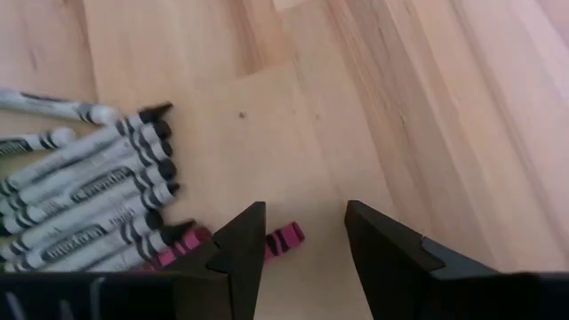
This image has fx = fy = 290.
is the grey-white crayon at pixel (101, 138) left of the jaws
Yes.
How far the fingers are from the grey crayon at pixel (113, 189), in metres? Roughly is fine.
Approximately 0.08 metres.
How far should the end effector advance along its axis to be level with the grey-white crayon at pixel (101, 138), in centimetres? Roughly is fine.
Approximately 2 centimetres.
